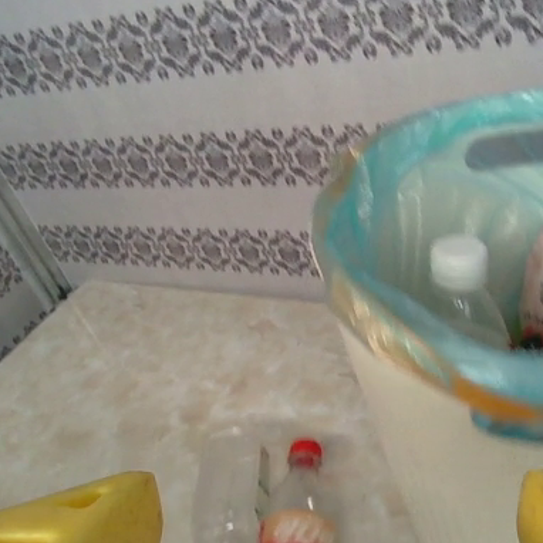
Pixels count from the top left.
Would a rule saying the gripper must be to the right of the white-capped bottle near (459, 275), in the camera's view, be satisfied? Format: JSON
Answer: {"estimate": "no"}
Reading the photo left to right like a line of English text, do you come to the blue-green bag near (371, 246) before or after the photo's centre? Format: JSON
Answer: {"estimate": "after"}
